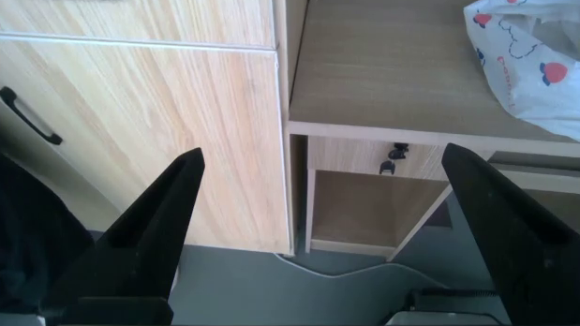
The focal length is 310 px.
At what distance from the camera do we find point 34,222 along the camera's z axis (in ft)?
1.905

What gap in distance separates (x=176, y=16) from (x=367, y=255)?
0.938 meters

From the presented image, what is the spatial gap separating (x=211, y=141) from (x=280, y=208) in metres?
0.255

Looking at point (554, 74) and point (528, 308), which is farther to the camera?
point (554, 74)

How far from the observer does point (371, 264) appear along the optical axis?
1033mm

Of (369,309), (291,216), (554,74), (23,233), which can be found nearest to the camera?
(554,74)

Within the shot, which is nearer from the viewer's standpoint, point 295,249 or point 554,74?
point 554,74

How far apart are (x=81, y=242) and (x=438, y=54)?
796mm

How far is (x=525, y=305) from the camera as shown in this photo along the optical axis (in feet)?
0.271

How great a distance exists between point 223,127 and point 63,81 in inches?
9.00

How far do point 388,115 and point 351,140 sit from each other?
6.8 centimetres

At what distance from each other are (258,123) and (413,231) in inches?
21.78

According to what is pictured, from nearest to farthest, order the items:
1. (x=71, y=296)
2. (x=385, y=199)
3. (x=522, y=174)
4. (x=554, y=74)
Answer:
(x=71, y=296) < (x=554, y=74) < (x=522, y=174) < (x=385, y=199)

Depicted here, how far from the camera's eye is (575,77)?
1.213 ft

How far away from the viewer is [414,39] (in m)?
0.553

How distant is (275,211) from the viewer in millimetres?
718

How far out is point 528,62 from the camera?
1.317 ft

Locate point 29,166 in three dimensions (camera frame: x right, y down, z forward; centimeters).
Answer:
(-57.3, 0.7, 68.4)

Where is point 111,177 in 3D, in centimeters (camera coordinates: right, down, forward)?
(-38.3, 3.2, 66.9)

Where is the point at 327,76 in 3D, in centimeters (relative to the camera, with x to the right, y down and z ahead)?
(5.9, -13.7, 50.0)

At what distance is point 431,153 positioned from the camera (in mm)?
498

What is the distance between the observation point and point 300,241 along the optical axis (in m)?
1.075

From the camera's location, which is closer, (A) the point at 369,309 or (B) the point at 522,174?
(B) the point at 522,174
